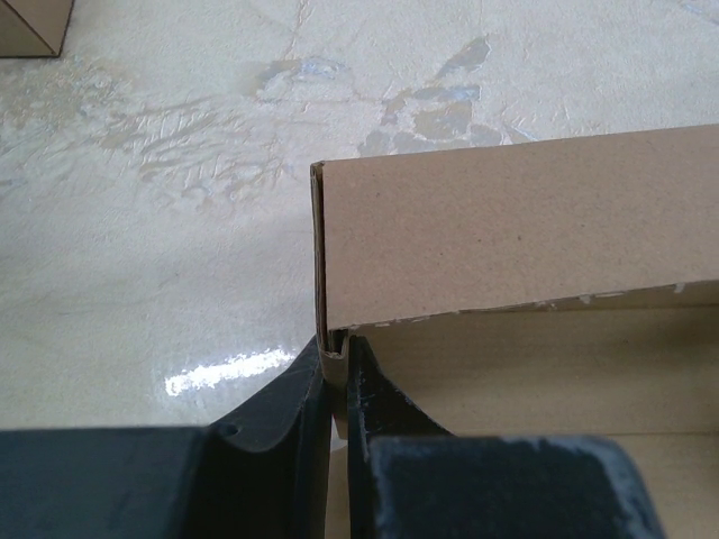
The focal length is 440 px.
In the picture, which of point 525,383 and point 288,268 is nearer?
point 525,383

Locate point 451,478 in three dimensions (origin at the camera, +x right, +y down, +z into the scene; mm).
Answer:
(6, 15, 31)

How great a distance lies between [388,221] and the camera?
12.6 centimetres

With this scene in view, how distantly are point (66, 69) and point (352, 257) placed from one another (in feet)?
0.708

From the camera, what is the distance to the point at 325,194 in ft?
0.430

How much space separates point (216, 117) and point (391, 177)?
0.417ft

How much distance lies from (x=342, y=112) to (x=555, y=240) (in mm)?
134

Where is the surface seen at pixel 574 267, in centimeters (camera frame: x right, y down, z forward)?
(5.5, -0.1, 11.6)

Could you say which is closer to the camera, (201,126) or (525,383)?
(525,383)

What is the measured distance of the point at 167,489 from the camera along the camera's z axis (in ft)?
0.101

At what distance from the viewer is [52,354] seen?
189 millimetres

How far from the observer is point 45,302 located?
195 mm

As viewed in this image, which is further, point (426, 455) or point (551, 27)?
point (551, 27)

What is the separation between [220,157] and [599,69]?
0.626ft

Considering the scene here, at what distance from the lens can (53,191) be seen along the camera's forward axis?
0.210 meters

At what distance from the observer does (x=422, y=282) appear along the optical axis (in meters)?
0.117

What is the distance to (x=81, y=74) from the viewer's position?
8.98 inches

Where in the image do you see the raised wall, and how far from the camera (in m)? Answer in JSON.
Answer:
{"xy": [517, 230], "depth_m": 0.122}
